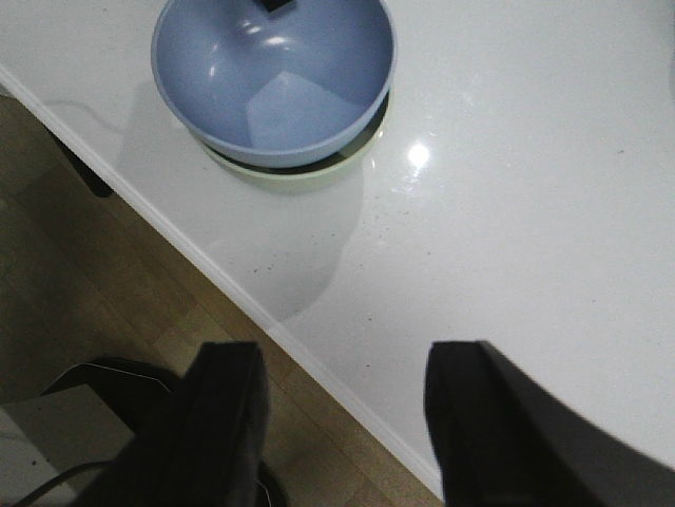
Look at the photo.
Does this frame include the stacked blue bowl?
Yes
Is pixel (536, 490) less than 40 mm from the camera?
No
